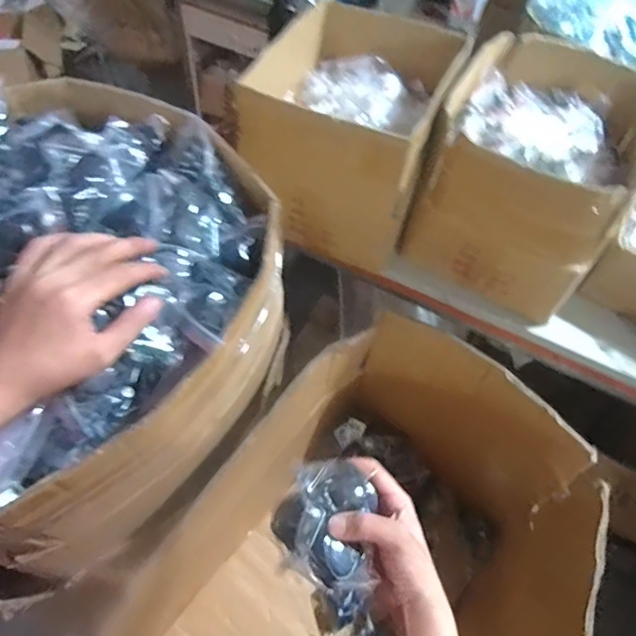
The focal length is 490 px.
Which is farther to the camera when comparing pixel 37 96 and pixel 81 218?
pixel 37 96

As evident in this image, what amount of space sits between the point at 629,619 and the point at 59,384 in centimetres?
148.5

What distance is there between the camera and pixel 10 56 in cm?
189.8

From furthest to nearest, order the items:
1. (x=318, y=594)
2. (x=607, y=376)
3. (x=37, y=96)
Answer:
1. (x=318, y=594)
2. (x=607, y=376)
3. (x=37, y=96)

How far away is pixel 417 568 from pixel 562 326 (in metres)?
0.449

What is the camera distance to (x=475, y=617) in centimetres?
85.3

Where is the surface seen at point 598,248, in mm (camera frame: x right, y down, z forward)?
(352, -87, 595)

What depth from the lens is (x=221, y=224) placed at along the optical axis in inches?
21.14

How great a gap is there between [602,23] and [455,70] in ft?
1.066

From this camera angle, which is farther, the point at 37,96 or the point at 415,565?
the point at 37,96

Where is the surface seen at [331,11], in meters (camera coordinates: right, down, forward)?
(0.024, -0.517, 0.787)

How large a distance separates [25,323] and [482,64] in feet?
2.307

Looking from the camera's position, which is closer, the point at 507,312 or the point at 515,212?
the point at 515,212

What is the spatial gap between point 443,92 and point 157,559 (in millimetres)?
867

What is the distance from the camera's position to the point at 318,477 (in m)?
0.453

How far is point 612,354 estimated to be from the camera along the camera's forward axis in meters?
0.703

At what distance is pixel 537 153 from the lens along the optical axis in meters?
0.673

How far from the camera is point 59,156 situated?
483mm

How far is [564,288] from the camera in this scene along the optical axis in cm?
65.4

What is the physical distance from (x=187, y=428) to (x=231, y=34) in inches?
51.39

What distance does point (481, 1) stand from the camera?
0.990m

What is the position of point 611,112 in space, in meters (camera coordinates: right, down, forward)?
(0.480, -0.336, 0.761)

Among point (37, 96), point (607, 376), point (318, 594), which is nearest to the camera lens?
point (37, 96)
